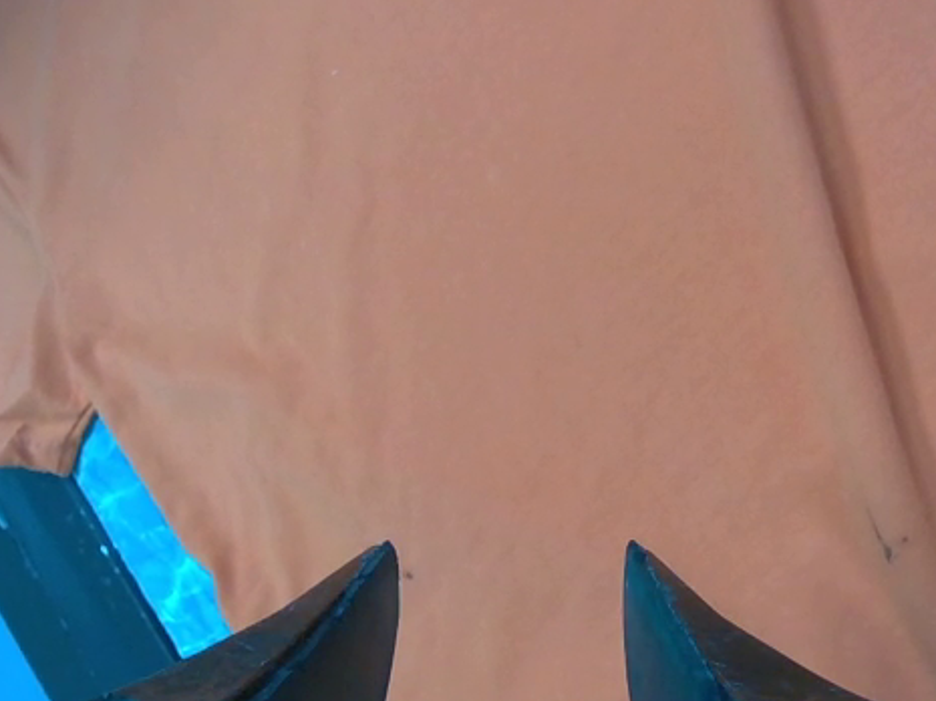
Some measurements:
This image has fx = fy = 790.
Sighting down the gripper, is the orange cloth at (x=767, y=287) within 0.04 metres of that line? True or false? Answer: false
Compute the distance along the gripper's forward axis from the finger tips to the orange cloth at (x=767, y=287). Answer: Approx. 4.2 inches.
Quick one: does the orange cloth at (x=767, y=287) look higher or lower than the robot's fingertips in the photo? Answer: Higher.
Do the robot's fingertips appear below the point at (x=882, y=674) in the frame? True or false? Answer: False.
